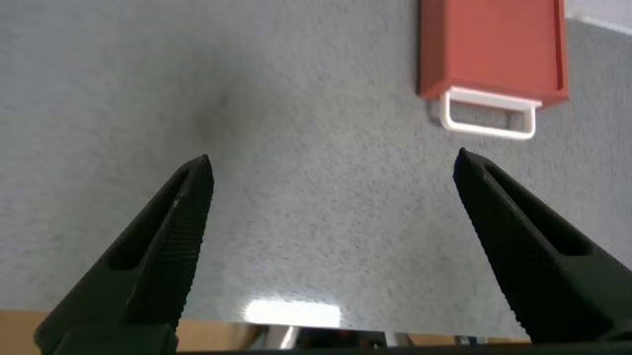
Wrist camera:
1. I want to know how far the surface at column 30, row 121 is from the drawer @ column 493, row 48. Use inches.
24 inches
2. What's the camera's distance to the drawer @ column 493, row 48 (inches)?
17 inches
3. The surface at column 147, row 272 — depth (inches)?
3 inches
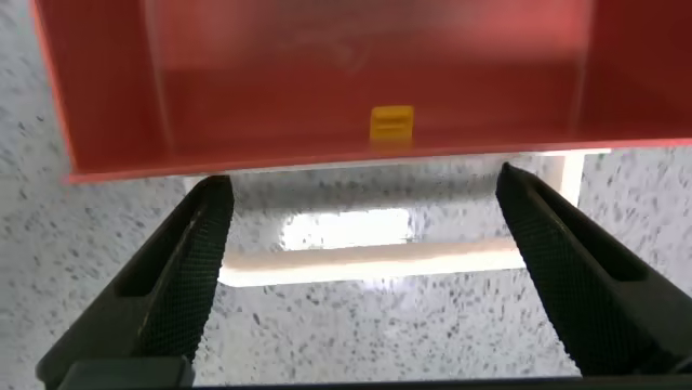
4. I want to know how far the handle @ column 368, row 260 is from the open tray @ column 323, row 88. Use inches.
3 inches
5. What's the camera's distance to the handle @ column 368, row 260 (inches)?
7 inches
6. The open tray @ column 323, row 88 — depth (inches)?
6 inches
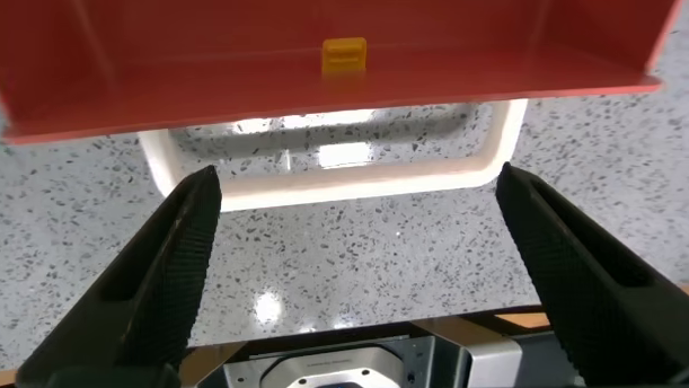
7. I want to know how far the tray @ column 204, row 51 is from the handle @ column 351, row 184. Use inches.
3 inches
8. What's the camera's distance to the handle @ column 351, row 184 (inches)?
6 inches
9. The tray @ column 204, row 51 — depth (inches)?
6 inches
